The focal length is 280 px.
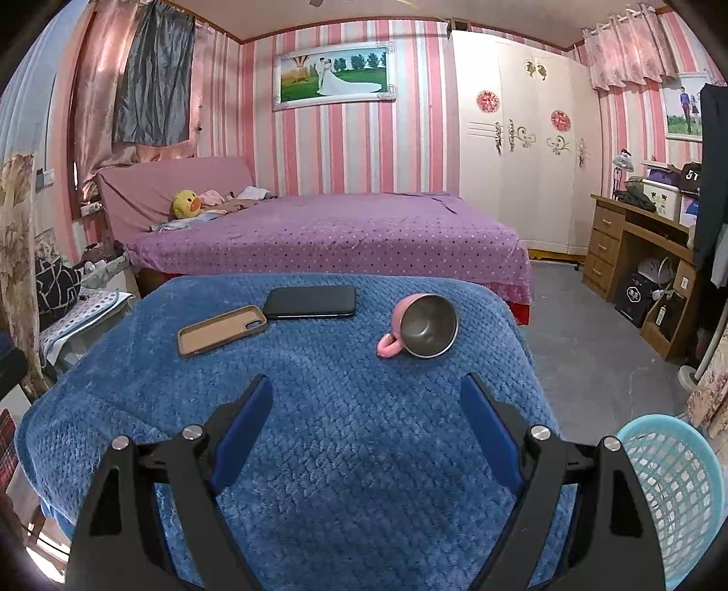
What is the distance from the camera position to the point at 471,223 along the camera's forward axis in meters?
1.103

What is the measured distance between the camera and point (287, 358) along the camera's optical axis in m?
0.348

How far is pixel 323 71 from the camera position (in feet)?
7.247

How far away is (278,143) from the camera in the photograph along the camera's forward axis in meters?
2.622

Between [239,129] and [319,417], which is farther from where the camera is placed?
[239,129]

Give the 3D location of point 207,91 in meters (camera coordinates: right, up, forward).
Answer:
(-1.528, 2.009, 1.827)

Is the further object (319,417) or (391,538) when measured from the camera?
(319,417)

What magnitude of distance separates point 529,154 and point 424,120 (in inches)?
43.70

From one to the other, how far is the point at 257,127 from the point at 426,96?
6.054 ft

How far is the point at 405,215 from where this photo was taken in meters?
1.259

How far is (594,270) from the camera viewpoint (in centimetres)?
161.8

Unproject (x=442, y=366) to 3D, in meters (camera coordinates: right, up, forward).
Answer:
(0.091, -0.079, 0.315)

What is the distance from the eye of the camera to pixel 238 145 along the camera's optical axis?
8.599ft

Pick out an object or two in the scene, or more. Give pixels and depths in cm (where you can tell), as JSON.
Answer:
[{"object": "blue basket", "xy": [674, 491]}, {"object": "phone case", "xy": [222, 330], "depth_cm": 39.9}, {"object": "blue blanket", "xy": [319, 409], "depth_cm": 27.0}]

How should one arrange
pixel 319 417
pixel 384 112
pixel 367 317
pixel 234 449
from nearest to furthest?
pixel 234 449 → pixel 319 417 → pixel 367 317 → pixel 384 112

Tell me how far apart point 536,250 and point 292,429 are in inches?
104.15

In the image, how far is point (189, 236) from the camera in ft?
3.973

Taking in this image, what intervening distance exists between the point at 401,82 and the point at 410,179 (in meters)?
1.077
